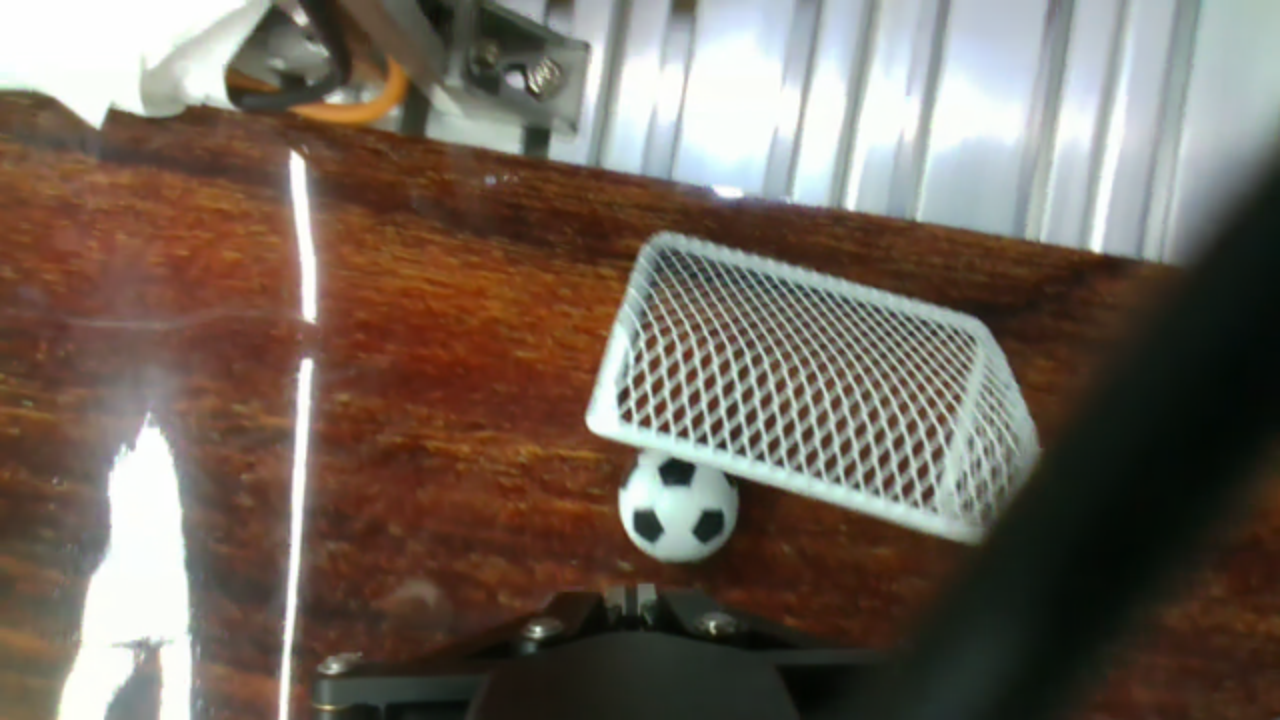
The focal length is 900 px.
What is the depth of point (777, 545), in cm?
28.3
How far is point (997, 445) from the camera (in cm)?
24.5
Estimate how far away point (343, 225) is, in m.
0.281
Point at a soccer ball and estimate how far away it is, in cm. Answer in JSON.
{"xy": [677, 497], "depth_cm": 24.9}
